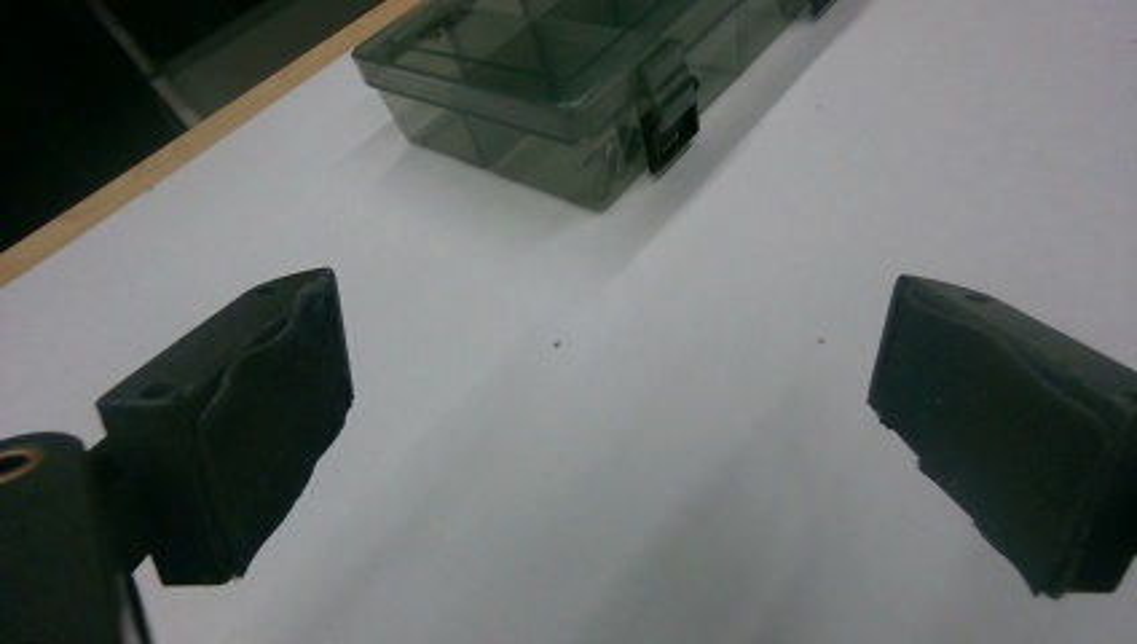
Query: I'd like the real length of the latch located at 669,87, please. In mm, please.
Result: Approx. 42 millimetres.
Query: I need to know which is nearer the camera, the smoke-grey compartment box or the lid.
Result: The smoke-grey compartment box.
